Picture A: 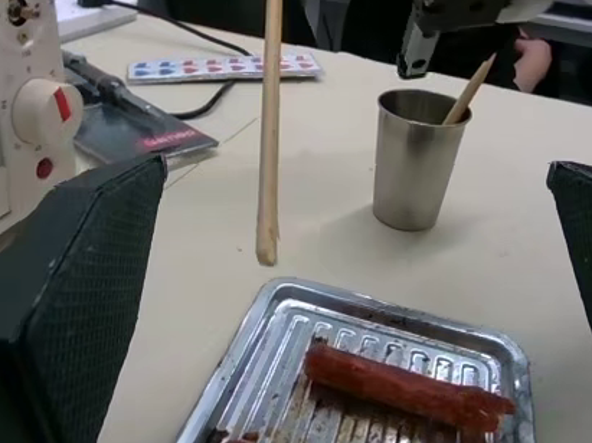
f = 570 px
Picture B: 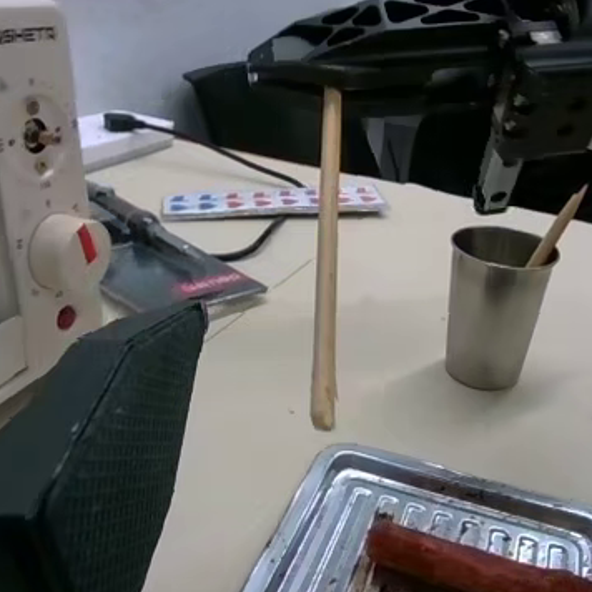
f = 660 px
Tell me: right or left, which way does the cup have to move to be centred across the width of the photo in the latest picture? left
